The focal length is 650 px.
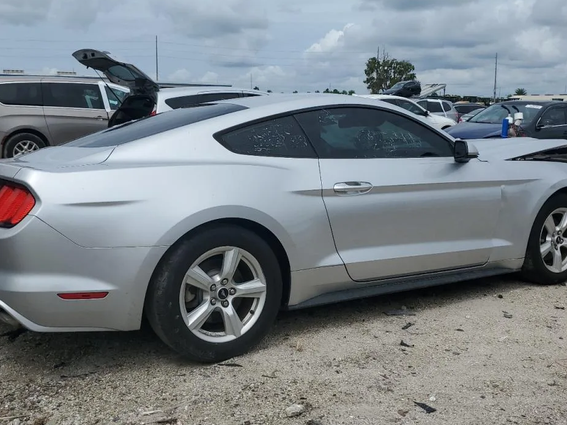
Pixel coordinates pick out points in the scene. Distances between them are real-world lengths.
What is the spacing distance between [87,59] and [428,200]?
4869 mm

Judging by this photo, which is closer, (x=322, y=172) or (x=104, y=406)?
(x=104, y=406)

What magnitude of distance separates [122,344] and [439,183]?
2.29 meters

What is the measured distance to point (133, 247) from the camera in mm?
3218

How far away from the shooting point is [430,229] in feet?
14.2

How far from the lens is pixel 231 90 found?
838cm

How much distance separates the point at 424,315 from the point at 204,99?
522 cm

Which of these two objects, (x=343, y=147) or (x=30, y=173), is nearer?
(x=30, y=173)

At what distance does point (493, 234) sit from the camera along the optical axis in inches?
184

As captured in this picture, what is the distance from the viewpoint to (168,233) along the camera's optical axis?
328 cm

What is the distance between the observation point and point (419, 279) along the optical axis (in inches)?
171

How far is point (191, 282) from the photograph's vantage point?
3403 millimetres

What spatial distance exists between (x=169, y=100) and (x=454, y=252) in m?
4.80

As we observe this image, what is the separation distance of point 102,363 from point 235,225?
1.07 metres

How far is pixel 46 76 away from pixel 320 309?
30.4 ft

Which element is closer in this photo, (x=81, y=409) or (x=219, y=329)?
(x=81, y=409)

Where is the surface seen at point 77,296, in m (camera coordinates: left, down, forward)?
(1.00, 0.41, 3.18)

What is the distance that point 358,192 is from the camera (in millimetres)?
3973

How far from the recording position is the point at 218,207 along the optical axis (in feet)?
11.2

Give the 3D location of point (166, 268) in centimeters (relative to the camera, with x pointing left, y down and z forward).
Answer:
(60, 29, 331)

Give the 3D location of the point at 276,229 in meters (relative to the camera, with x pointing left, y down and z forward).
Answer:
(0.04, 0.10, 3.64)
